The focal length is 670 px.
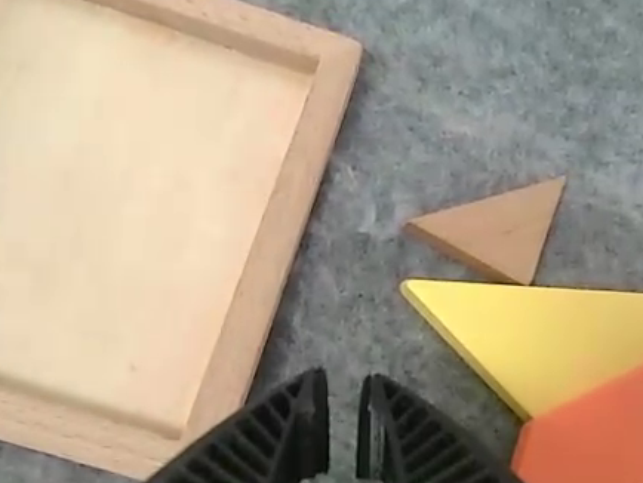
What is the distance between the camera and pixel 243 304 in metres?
0.157

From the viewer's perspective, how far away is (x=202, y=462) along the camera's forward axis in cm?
9.9

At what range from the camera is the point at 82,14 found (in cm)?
18.8

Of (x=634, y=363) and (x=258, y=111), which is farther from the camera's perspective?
(x=258, y=111)

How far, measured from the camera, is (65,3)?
18.9cm

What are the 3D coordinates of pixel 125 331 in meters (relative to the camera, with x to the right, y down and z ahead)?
(-0.045, 0.021, 0.158)

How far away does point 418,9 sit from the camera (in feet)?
0.663

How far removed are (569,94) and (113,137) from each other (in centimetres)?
12.8

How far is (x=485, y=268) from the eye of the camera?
0.544ft

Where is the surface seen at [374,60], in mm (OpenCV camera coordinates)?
(15, -52, 194)

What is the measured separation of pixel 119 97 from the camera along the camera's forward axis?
0.181m

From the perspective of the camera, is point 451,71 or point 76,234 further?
point 451,71

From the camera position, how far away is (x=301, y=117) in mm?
175

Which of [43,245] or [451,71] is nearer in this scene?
[43,245]

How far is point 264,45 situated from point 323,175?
1.50 inches

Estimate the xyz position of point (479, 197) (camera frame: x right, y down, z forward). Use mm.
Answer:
(43, -12, 180)

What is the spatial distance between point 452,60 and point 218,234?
86mm

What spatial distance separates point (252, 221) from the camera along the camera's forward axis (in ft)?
0.559

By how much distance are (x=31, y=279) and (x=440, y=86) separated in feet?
0.388

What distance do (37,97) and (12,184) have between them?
0.081ft

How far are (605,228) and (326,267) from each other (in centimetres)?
7.8
